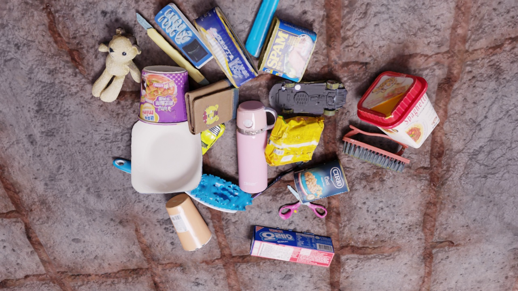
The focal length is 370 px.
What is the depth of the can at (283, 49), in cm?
69.9
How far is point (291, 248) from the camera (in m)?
0.911
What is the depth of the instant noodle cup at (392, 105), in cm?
72.5
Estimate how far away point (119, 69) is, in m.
0.679
